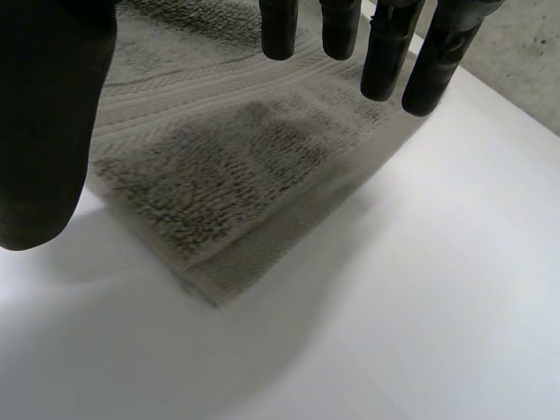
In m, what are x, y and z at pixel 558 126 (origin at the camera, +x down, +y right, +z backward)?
(-0.110, 0.368, -0.527)

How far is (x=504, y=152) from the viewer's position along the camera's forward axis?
1.349 feet

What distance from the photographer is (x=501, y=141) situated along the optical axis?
427mm

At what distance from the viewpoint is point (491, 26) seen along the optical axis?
532 millimetres

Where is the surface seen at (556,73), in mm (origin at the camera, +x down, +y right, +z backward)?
(-176, 355, -509)

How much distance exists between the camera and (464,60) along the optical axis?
56.2cm

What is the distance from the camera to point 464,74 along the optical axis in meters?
0.54

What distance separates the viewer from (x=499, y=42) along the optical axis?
53.3 cm

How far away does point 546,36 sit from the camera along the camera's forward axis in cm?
50.2

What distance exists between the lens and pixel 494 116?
0.47 metres

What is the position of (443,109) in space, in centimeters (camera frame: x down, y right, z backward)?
(-10.8, 17.5, -42.3)

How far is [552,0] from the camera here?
48.7 cm

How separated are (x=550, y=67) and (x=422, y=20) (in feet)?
0.60
